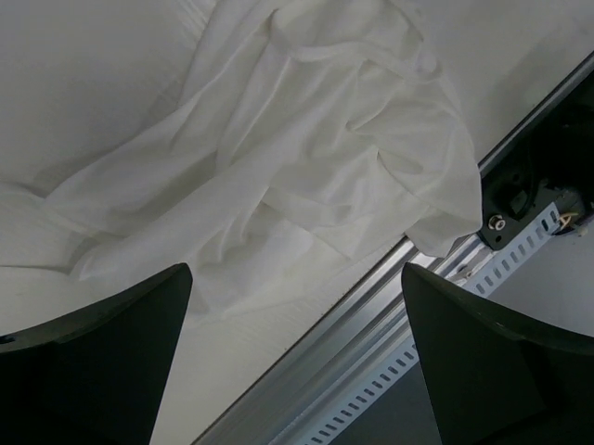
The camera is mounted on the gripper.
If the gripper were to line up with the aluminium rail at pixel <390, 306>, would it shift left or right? right
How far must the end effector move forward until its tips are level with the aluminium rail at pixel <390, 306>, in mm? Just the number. 73
